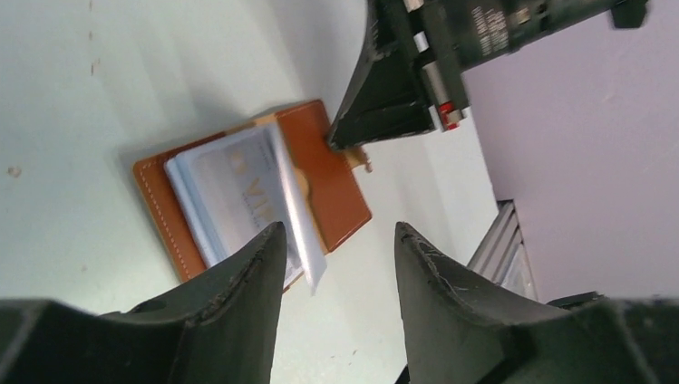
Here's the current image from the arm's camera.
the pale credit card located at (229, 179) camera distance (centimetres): 21.6
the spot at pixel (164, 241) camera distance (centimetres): 19.2
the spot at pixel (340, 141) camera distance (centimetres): 28.6
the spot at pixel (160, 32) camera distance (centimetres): 20.6
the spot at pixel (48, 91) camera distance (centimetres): 16.4
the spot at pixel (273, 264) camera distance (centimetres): 12.0
